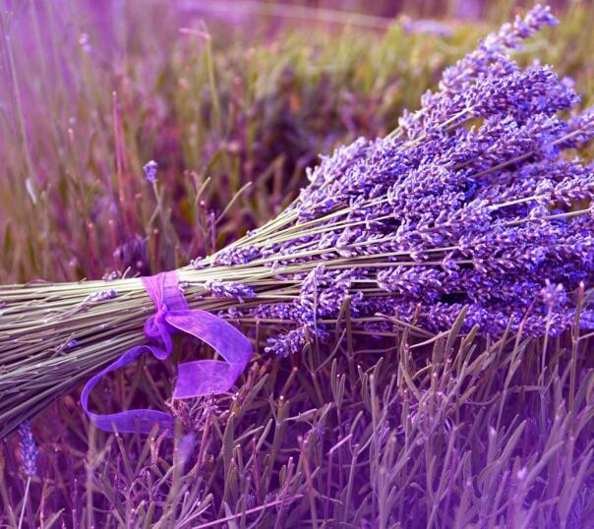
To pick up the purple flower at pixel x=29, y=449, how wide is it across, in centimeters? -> 1.0 cm
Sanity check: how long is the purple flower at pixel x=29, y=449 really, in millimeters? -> 36 mm
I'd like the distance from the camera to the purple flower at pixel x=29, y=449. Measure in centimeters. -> 66.1 cm
